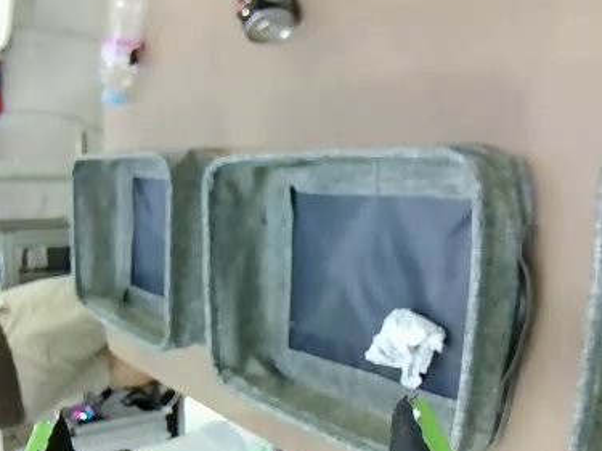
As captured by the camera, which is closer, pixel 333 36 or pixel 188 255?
pixel 333 36

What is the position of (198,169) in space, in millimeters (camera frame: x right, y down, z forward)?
(-109, -61, 624)

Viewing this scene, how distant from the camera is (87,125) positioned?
9.877 feet

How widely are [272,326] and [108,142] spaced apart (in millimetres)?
475

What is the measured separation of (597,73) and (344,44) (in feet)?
0.792

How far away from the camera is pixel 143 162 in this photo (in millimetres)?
772

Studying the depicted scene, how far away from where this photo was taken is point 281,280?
0.584 meters

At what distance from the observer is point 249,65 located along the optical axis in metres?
0.628

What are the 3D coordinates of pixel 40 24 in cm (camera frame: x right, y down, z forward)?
(-173.0, -141.3, 360.6)

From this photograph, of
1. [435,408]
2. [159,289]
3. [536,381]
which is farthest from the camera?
[159,289]

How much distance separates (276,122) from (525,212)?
290 mm

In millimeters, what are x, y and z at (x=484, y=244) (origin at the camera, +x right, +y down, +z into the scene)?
(113, 10, 350)

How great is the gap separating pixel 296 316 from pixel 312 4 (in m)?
0.307

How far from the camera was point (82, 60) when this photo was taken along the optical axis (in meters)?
3.047

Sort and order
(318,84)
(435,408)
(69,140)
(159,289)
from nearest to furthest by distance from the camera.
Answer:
(435,408)
(318,84)
(159,289)
(69,140)

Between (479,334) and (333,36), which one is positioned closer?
(479,334)

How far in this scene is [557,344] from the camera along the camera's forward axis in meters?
0.382

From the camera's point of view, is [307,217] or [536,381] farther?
[307,217]

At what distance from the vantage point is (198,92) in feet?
2.303

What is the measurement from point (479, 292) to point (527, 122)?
13.5 cm

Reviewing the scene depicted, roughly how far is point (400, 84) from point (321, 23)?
11.5cm

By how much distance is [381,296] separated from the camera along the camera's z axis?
0.496 m

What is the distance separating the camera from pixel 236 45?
64.2 cm
